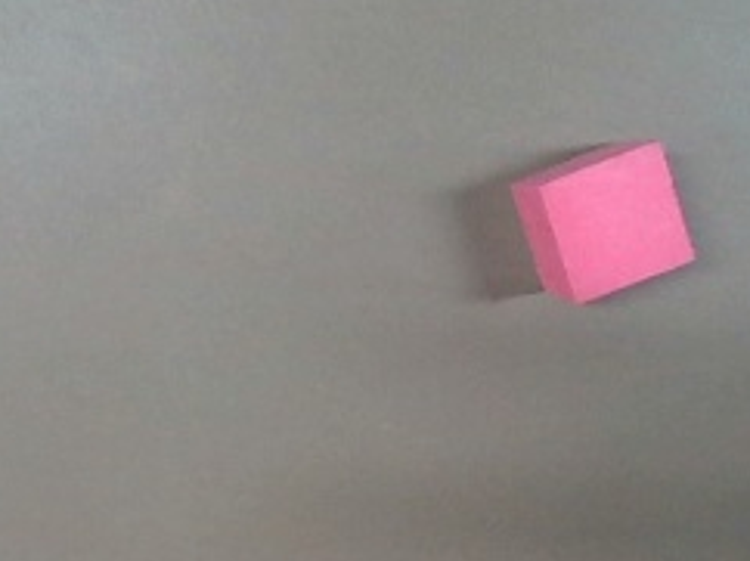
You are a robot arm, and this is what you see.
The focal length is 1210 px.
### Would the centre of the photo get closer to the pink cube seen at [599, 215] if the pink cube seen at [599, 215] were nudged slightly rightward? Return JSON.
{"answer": "no"}

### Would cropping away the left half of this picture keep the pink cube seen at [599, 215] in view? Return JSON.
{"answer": "yes"}

